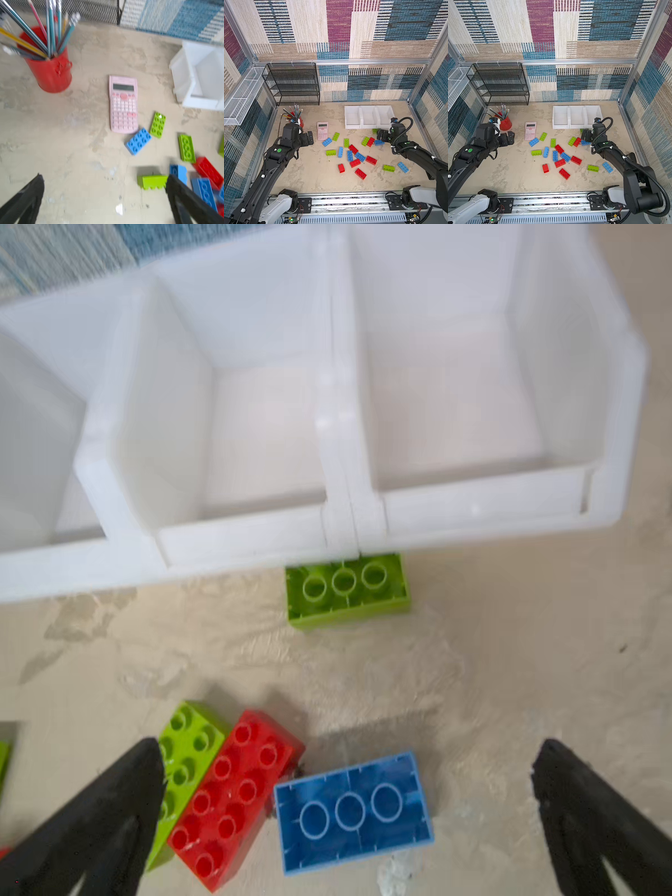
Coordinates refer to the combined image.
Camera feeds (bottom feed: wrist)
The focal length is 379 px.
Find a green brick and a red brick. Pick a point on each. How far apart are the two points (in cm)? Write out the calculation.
Green brick: pixel (191, 765), depth ≈ 18.3 cm
Red brick: pixel (234, 794), depth ≈ 17.6 cm
Gap across the image ≈ 2.5 cm
Depth gap = 18.3 - 17.6 = 0.7 cm
Distance = √(gap across the image² + depth gap²) = √(2.5² + 0.7²) = 2.6 cm
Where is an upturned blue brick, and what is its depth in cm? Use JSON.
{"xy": [353, 811], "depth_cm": 16.5}
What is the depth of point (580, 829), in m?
0.078
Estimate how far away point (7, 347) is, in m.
0.257
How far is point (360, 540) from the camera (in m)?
0.188
